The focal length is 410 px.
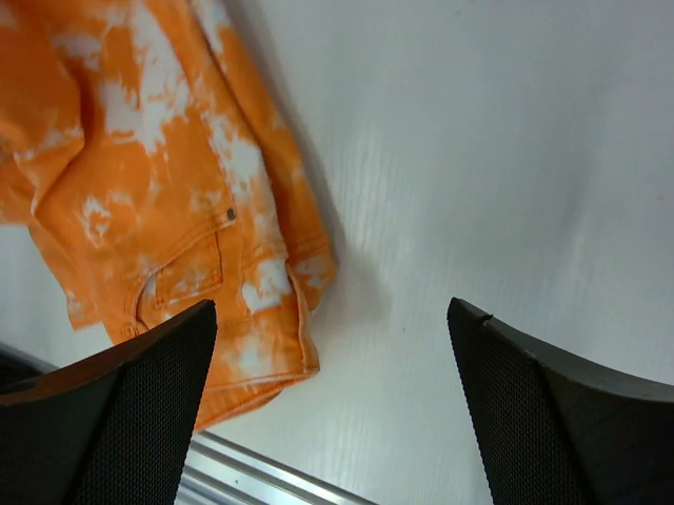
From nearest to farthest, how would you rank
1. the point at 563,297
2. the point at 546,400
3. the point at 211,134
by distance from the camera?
the point at 546,400, the point at 563,297, the point at 211,134

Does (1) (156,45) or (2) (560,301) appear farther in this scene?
(1) (156,45)

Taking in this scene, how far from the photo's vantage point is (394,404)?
10.67 inches

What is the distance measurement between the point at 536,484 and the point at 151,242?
0.900 ft

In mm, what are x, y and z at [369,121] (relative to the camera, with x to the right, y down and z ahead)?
(20, -77, 241)

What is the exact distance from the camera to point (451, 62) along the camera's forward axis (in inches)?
8.52

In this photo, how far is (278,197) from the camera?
0.248 metres

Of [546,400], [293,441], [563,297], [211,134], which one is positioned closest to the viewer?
[546,400]

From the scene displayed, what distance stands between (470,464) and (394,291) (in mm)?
120

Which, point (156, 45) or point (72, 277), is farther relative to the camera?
point (72, 277)

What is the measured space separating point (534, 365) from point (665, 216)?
0.523ft

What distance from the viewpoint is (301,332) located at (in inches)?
9.46

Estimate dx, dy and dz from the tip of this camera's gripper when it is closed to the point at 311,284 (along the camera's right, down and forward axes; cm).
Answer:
(-1.3, -0.1, 11.0)

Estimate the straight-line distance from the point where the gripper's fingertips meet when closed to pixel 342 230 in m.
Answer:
0.117

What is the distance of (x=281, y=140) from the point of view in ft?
0.816

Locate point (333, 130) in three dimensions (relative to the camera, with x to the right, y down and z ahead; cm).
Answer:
(-0.1, -7.5, 25.0)

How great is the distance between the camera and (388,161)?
24.0 cm

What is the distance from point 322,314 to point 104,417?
7.98 inches

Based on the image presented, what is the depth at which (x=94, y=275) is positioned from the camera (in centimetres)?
32.0

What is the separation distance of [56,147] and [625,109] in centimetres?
35.3

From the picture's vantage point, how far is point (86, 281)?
1.075 feet

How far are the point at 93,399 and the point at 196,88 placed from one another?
223mm

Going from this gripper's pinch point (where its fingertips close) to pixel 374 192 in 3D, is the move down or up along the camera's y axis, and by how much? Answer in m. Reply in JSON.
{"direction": "up", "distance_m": 0.058}

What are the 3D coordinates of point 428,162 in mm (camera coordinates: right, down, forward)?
(52, -51, 231)

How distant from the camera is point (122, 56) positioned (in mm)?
280

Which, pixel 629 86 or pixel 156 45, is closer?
pixel 629 86

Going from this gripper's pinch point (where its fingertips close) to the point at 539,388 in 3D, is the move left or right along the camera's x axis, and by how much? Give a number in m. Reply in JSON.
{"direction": "right", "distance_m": 0.044}
